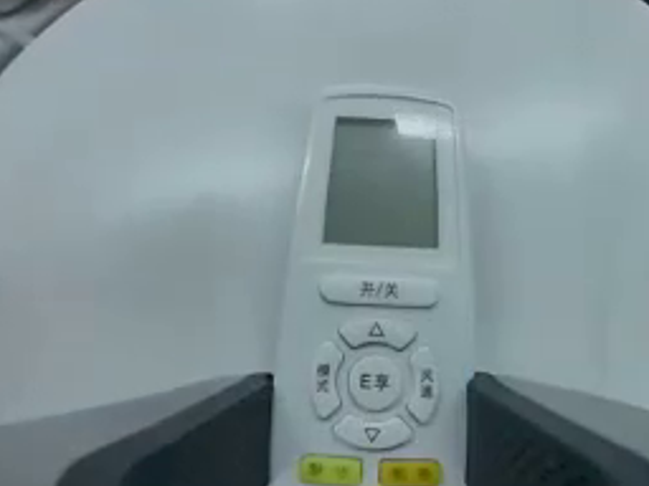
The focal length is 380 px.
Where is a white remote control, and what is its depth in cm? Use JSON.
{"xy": [368, 408], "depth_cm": 9.5}
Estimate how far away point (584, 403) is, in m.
0.08
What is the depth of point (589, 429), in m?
0.07
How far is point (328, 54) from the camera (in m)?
0.20
